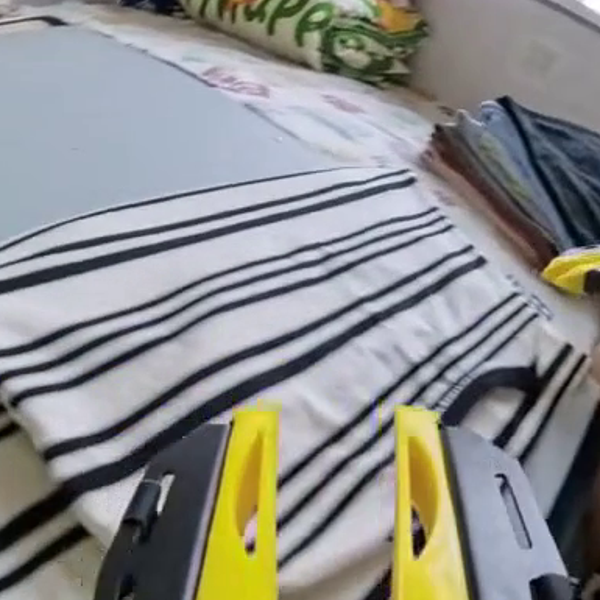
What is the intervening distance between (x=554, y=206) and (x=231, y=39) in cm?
149.0

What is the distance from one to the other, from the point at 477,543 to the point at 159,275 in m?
0.39

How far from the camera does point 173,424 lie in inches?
11.58

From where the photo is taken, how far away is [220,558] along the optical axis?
0.07m

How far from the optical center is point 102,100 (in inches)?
29.31

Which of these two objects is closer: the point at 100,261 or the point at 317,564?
the point at 317,564

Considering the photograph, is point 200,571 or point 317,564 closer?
point 200,571

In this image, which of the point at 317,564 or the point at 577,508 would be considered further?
the point at 577,508

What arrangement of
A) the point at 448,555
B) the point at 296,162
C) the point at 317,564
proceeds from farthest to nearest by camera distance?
the point at 296,162
the point at 317,564
the point at 448,555

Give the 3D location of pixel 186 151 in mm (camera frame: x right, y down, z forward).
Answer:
(-171, -227, 647)

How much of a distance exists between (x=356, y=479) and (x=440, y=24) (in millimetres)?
2120

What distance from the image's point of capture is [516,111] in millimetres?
885

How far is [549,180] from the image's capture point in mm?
803

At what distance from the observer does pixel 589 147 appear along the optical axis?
3.014 ft

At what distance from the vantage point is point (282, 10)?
4.875 ft

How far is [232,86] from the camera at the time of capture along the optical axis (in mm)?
1048

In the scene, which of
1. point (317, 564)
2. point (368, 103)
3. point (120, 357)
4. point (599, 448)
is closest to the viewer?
point (317, 564)

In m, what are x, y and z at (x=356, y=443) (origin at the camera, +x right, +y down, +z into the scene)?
(0.045, 0.114, 0.335)

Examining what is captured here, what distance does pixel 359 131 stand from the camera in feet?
3.47

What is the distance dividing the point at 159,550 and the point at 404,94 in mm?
2045

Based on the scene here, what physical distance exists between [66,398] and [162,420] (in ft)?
0.23

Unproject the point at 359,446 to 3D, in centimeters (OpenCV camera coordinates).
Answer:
(4.7, 11.6, 33.3)

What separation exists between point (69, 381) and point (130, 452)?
0.07 metres
